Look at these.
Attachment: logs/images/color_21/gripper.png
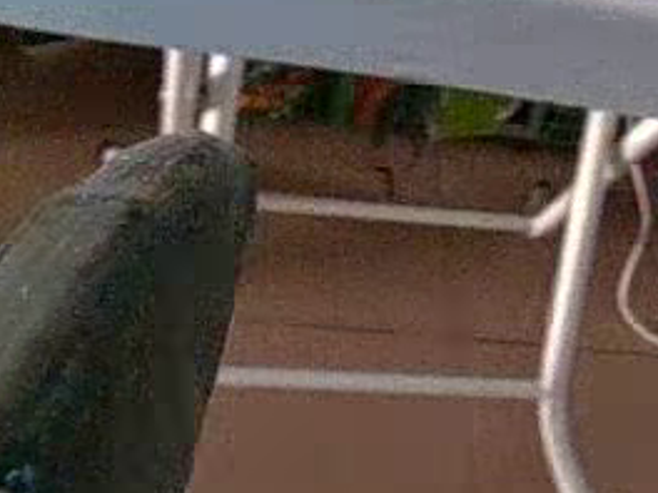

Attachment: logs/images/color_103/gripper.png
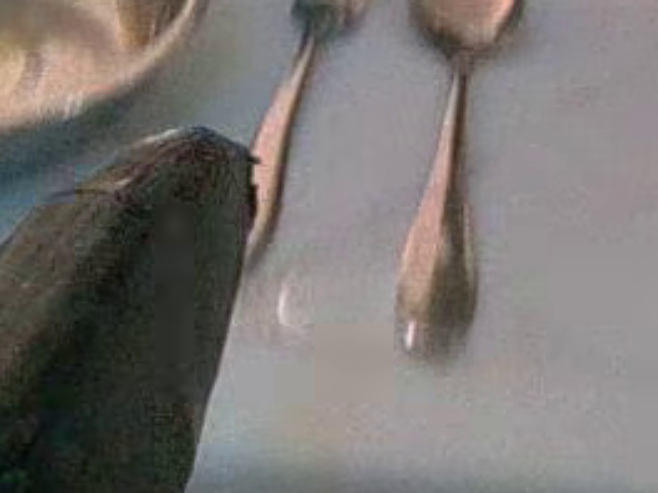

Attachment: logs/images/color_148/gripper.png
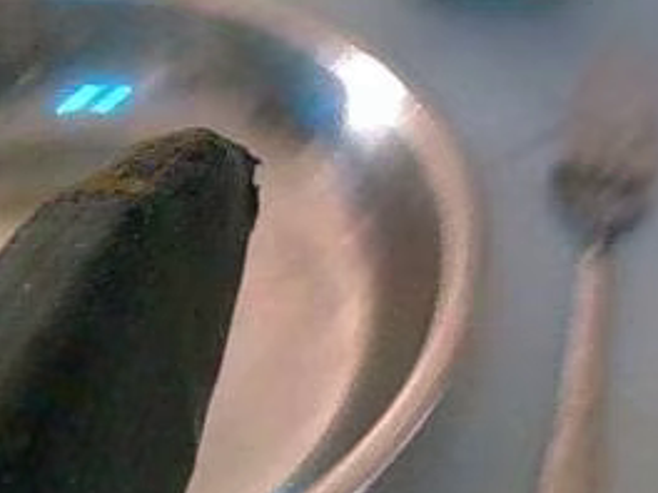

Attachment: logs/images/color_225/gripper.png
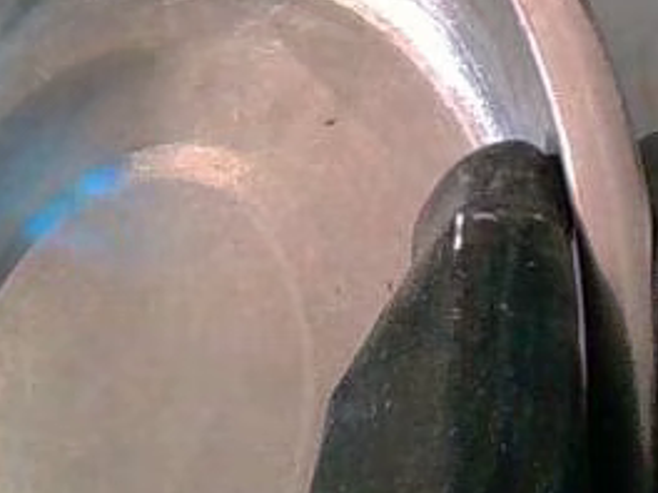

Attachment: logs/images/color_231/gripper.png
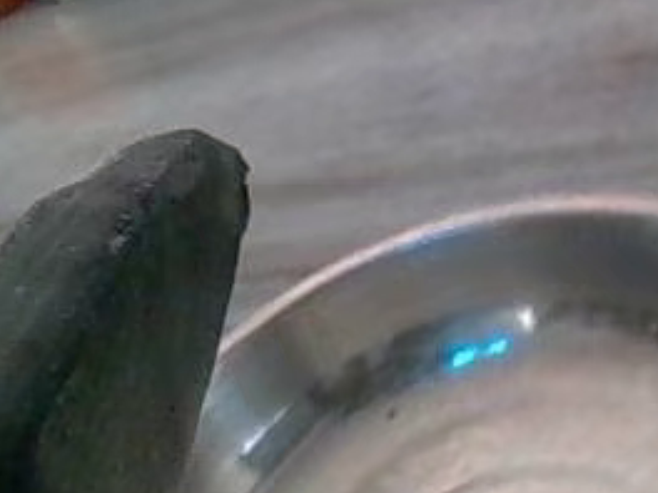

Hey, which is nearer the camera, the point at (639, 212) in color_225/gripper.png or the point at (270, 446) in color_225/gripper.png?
the point at (639, 212) in color_225/gripper.png
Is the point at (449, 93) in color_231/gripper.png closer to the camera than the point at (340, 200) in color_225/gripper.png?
no
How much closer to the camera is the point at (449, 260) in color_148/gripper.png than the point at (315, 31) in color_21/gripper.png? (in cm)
12.6 cm
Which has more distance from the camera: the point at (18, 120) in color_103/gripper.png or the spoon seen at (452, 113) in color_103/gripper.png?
the spoon seen at (452, 113) in color_103/gripper.png
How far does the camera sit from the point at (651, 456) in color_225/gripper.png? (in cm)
approx. 6.6 cm
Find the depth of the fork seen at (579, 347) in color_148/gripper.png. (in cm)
approx. 20.5 cm
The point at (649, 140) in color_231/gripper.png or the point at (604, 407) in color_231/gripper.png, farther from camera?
the point at (649, 140) in color_231/gripper.png
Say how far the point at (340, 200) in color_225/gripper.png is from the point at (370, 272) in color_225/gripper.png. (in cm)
approx. 1.1 cm
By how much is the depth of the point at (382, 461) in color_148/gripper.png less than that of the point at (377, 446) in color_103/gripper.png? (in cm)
5.2 cm
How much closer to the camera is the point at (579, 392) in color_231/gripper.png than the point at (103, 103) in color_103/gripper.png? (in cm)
4.3 cm
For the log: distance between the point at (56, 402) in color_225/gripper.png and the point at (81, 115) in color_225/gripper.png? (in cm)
approx. 4.5 cm
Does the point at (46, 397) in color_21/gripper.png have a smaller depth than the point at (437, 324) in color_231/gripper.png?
yes
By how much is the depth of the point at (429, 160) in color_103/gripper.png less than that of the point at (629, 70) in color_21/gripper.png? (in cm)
4.3 cm
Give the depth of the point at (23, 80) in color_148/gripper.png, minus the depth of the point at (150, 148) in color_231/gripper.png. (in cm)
14.1 cm
